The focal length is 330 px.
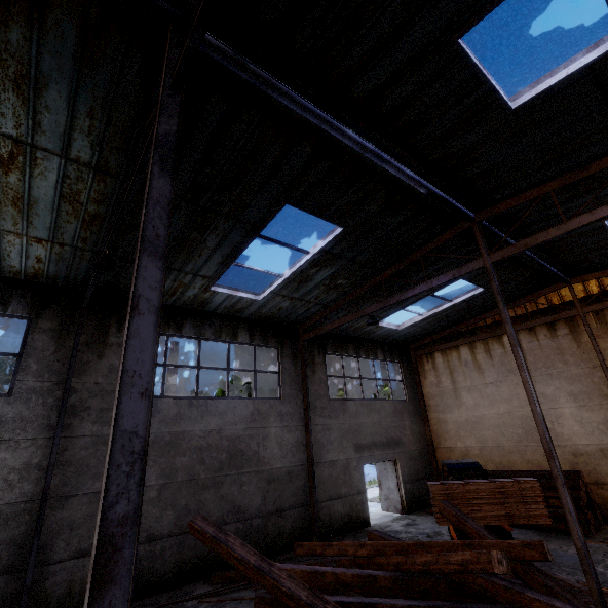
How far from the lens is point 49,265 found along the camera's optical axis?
850 cm

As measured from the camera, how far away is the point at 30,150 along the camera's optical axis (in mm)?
5657

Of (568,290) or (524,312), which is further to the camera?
(524,312)

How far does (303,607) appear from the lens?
4.31 m

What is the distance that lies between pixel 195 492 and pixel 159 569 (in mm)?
1848

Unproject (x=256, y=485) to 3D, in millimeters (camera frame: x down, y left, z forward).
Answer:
(5992, 1583, 11013)

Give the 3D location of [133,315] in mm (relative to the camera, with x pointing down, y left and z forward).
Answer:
(94, 1400, 2677)

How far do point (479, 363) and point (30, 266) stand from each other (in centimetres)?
1781

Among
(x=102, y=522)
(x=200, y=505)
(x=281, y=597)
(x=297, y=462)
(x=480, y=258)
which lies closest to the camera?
(x=102, y=522)

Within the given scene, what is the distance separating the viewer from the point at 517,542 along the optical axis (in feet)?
17.0

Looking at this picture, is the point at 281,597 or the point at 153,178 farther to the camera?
the point at 281,597

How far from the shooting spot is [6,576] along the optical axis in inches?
278

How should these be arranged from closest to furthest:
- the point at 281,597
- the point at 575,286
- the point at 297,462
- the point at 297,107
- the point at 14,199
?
the point at 281,597 < the point at 297,107 < the point at 14,199 < the point at 297,462 < the point at 575,286

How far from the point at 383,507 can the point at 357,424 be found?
4.50 meters

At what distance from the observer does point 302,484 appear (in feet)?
39.6

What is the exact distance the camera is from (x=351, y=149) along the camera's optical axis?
21.5ft

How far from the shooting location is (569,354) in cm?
1343

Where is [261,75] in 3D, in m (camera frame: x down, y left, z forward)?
(-3.53, 0.66, 4.98)

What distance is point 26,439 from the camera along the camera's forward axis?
7912 millimetres

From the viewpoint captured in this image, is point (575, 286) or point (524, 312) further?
point (524, 312)

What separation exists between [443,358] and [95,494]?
1578cm

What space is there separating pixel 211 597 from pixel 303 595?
5528mm

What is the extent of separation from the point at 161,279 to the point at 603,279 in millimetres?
16446
